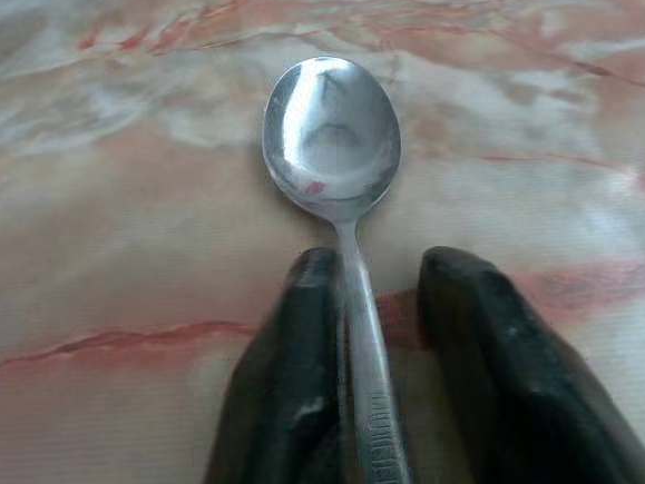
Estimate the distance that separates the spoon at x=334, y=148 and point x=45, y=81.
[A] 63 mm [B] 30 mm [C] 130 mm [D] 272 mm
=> [C]
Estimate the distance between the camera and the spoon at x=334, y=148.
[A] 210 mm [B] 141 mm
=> [B]
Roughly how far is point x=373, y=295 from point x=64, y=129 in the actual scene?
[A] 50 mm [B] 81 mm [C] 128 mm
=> [C]
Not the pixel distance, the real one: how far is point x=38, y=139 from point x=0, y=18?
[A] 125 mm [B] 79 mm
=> [A]
